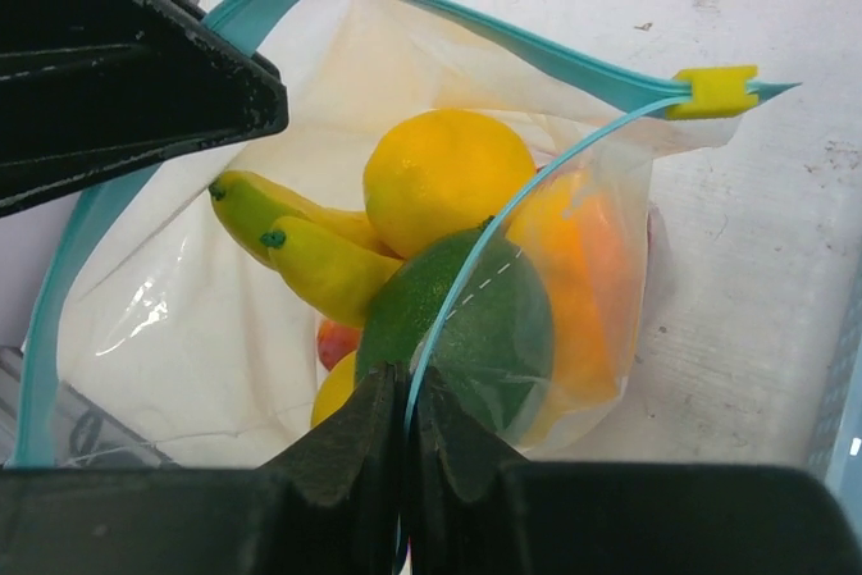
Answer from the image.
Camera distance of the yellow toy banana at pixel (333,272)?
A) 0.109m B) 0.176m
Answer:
B
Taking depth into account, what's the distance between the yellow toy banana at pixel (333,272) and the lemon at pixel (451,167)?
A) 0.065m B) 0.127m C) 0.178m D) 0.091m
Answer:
A
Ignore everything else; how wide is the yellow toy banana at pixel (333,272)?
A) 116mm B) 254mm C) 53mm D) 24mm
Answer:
D
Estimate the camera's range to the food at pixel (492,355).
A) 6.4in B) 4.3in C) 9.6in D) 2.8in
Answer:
A
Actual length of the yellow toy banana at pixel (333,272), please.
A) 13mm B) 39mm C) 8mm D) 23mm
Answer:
B
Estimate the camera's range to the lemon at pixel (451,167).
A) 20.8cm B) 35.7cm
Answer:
A
